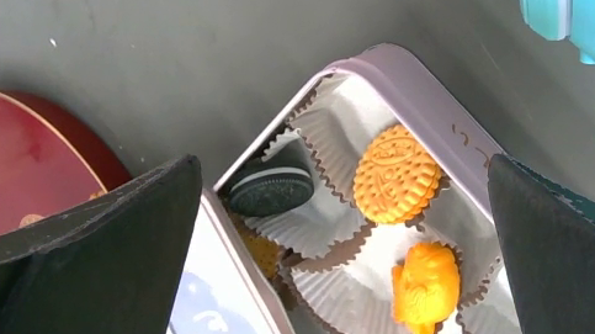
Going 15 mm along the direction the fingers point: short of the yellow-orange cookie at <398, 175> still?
Yep
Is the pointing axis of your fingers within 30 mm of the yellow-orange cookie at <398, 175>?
Nope
